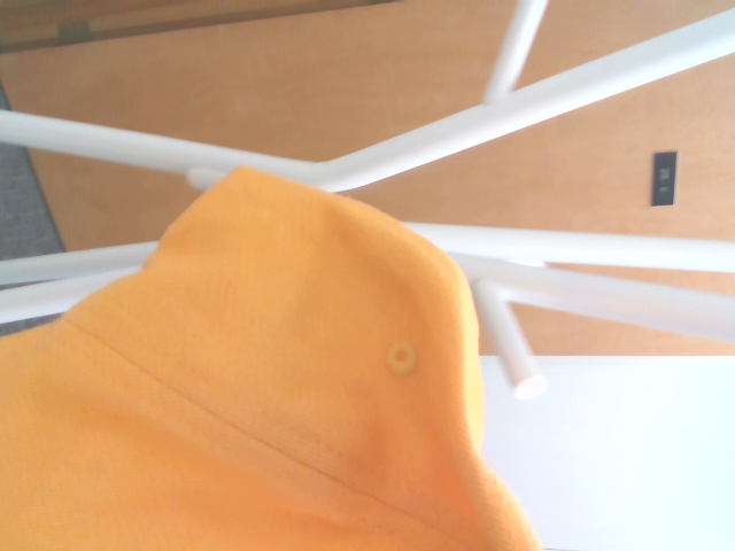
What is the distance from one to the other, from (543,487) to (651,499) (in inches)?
11.28

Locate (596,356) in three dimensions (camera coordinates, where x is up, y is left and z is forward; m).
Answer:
(-0.231, -0.603, 1.856)

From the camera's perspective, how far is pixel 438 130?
355mm

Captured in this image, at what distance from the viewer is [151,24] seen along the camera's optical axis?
64.71 inches

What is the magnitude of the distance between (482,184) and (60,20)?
109.7cm

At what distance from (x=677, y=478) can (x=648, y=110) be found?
100.3 centimetres

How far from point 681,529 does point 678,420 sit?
0.330 meters

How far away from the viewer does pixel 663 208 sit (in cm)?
162.0

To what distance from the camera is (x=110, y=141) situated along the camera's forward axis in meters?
0.397

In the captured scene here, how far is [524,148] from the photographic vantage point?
5.295 ft

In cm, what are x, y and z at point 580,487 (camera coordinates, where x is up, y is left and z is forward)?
(-61.3, -59.4, 197.3)

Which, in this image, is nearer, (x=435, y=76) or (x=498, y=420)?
(x=435, y=76)

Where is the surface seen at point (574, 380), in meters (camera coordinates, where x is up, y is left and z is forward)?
(-0.301, -0.556, 1.894)

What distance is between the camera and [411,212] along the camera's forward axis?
68.00 inches

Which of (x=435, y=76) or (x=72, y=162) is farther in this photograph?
(x=72, y=162)

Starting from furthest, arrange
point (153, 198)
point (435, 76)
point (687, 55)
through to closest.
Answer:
point (153, 198), point (435, 76), point (687, 55)

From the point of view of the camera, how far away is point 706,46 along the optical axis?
31.0 cm

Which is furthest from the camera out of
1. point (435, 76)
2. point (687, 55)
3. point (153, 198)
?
point (153, 198)

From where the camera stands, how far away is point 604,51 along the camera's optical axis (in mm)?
1489

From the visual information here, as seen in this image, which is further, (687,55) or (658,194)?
(658,194)

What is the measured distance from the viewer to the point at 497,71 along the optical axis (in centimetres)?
34.5

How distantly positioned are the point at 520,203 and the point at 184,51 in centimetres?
86.4

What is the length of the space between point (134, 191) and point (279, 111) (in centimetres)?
46.0
